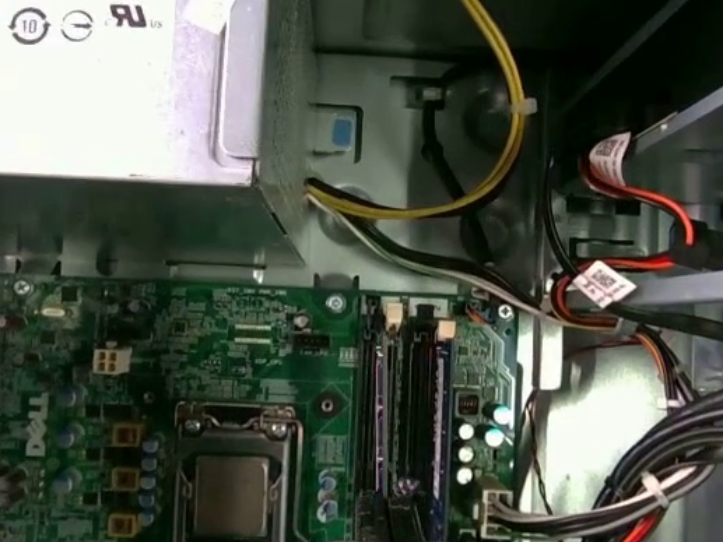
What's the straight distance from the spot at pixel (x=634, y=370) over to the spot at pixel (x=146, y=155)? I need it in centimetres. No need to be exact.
24 cm
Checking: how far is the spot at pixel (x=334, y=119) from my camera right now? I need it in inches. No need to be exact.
10 in
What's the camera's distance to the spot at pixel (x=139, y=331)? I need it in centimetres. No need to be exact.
23 cm
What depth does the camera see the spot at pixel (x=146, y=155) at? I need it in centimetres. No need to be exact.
10 cm
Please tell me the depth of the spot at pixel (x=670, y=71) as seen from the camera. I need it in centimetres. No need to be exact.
17 cm
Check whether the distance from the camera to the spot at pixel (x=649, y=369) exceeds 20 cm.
Yes
